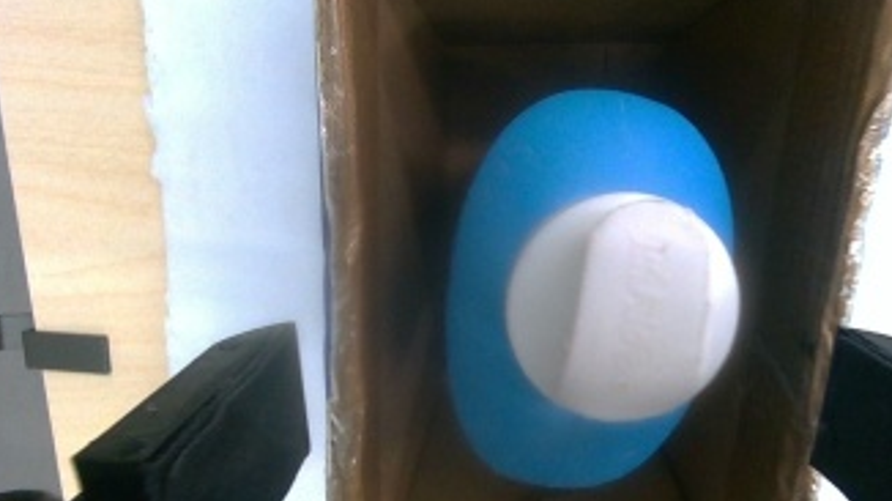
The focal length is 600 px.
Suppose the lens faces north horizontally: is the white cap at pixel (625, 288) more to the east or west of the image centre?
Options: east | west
east
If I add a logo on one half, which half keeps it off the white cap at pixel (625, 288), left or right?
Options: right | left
left
